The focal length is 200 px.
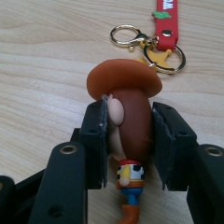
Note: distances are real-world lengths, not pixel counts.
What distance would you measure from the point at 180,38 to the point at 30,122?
12.4 centimetres

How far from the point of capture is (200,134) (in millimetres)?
115

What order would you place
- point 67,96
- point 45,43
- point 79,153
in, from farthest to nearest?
point 45,43
point 67,96
point 79,153

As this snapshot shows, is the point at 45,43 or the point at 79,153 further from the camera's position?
the point at 45,43

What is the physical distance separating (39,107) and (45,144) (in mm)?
25

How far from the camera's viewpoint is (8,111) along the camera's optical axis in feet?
0.408

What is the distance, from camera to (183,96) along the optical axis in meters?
0.128

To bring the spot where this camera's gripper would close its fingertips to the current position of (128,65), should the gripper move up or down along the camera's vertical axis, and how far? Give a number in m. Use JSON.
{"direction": "up", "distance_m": 0.026}

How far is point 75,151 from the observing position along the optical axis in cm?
6.8

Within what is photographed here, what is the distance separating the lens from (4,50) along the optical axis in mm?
151

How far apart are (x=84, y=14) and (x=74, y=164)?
147 mm

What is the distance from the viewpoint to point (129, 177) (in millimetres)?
77

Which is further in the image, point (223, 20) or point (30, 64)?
point (223, 20)

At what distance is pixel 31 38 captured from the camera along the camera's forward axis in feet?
0.515

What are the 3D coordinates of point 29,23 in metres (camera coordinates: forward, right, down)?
(0.166, -0.068, -0.073)

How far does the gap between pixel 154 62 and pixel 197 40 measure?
0.144 feet

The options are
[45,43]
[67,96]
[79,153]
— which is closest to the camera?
[79,153]

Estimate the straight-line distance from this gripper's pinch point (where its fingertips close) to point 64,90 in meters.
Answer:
0.049

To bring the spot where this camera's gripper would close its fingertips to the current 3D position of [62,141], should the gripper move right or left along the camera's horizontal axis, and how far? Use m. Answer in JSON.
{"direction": "left", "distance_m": 0.037}

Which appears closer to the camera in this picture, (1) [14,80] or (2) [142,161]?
(2) [142,161]

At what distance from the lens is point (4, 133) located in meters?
0.117

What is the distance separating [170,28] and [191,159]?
0.113 m

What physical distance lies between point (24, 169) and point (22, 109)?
3.8 cm

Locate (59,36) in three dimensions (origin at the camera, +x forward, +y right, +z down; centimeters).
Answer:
(15.7, -4.1, -5.8)

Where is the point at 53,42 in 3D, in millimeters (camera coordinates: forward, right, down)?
(154, -44, -53)

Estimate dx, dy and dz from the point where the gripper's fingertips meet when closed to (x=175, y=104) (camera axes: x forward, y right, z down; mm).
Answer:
(13, 30, -11)

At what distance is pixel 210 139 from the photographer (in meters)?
0.113
